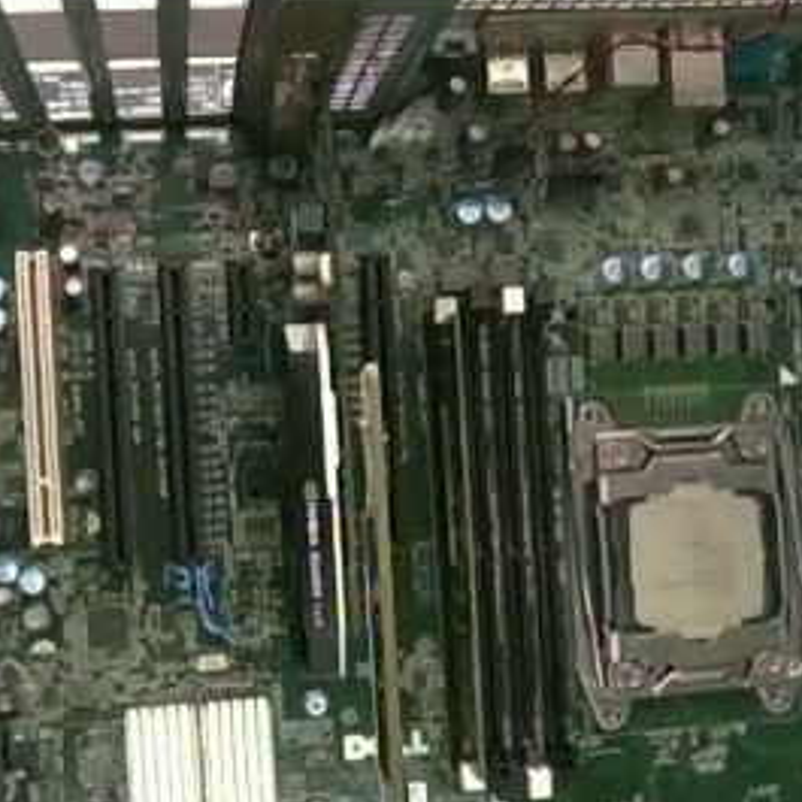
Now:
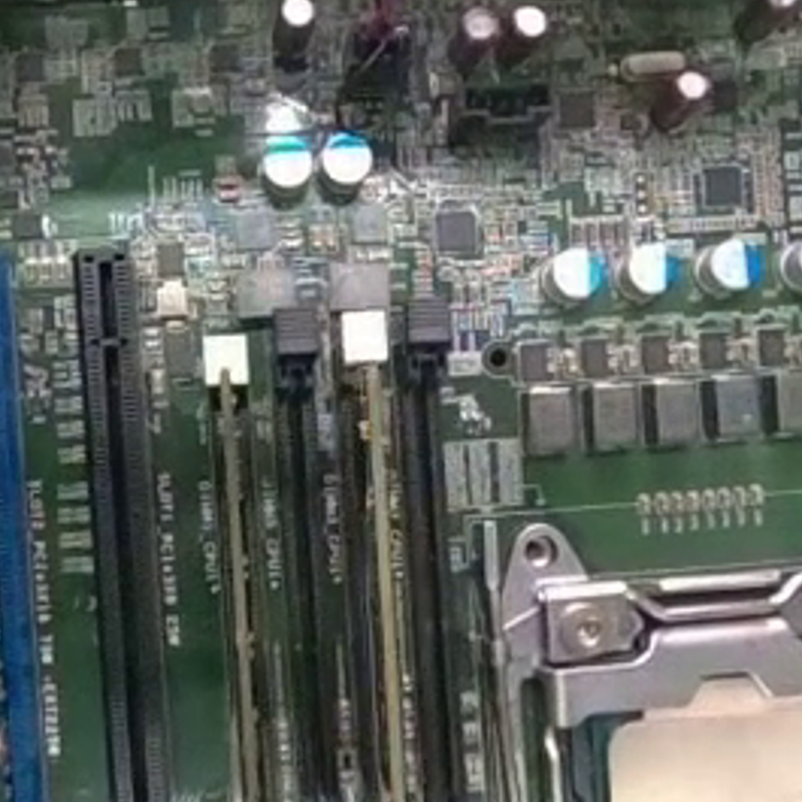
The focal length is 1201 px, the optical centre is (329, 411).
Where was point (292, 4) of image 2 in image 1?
[473, 130]
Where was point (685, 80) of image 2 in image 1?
[670, 171]
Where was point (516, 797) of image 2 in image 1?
[580, 544]
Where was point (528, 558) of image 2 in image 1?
[586, 419]
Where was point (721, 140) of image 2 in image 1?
[688, 201]
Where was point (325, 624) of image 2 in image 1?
[483, 451]
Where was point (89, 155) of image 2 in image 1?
[360, 204]
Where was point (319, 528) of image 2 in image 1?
[480, 402]
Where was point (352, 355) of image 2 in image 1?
[507, 309]
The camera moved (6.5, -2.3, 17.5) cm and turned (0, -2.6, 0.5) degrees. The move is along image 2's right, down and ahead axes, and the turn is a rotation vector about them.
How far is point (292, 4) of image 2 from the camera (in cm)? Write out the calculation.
Match in image 1: (473, 130)
Lens distortion: small
With the camera's turn undone = (473, 130) rotated by (0, 2.6, -0.5) degrees = (526, 127)
Disparity in x = 526 − 292 = 234 px
Pixels from centre = 526 − 329 = 197 px
Depth = (focal length × move right − pixels from centre × move ahead) ÷ disparity = (1201 × 6.5 − 197 × 17.5) ÷ 234 = (7806.5 − 3447.5) ÷ 234 = 4359 ÷ 234 = 18.6 cm
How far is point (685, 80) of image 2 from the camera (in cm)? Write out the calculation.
Match in image 1: (670, 171)
Lens distortion: small
With the camera's turn undone = (670, 171) rotated by (0, 2.6, -0.5) degrees = (728, 164)
Disparity in y = 164 − 80 = 84 px
Pixels from centre = 164 − 411 = -247 px
Depth = (focal length × move down − pixels from centre × move ahead) ÷ disparity = (1201 × (-2.3) − (-247) × 17.5) ÷ 84 = (-2762.3 − (-4322.5)) ÷ 84 = 1560.2 ÷ 84 = 18.6 cm
